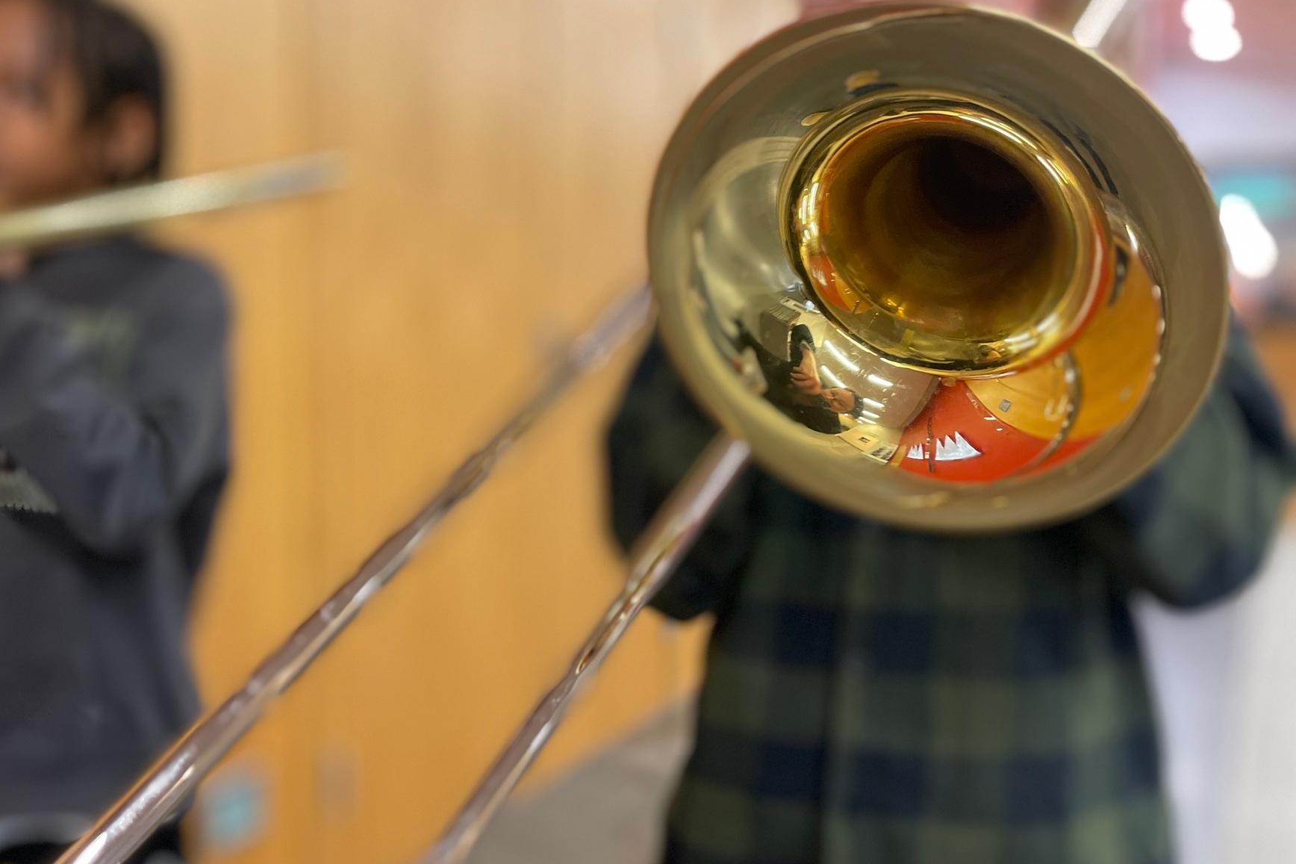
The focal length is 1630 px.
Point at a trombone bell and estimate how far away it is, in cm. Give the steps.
Pixel: (938, 265)
Endpoints: (667, 153), (1209, 381)
Span in pixels = √((1209 - 667)² + (381 - 153)²) = 588 px
Physical span ≈ 20.5 cm
Distance = focal length × physical span / span in pixels = 1630 × 20.5 / 588 = 56.8 cm
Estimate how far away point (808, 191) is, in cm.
59.3
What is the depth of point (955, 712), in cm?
64.7
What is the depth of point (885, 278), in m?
0.598
